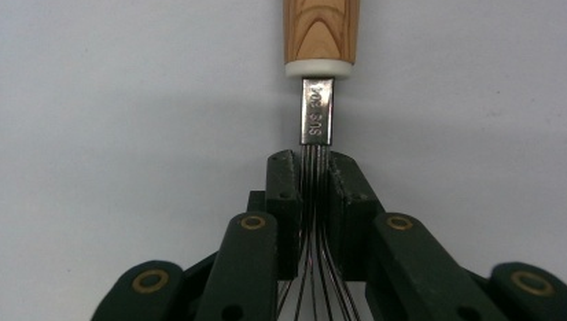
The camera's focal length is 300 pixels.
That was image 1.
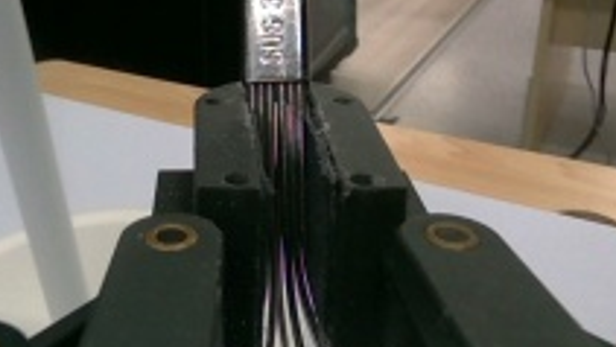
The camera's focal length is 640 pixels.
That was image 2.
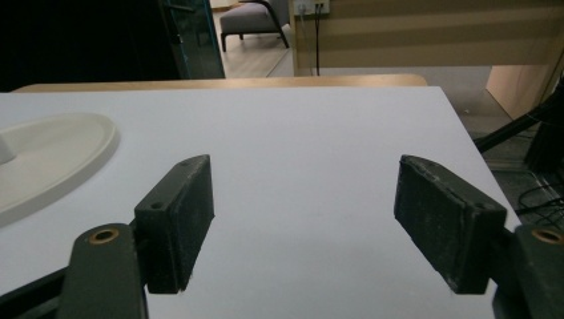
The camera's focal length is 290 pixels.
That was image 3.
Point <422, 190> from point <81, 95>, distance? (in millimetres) Roughly 543mm
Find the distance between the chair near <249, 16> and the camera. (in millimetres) Roughly 3168mm
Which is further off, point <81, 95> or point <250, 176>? Point <81, 95>
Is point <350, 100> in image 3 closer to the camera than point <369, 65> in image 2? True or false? True
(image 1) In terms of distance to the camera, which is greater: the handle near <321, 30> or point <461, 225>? Point <461, 225>
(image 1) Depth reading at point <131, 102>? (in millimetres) Roughly 109mm
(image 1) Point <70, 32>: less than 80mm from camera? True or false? False
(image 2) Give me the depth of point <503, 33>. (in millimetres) Roughly 2437mm
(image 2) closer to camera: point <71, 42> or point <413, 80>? Point <71, 42>
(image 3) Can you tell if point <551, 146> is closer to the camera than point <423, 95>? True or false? False
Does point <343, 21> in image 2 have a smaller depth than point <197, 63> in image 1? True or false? False
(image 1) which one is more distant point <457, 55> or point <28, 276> Point <28, 276>
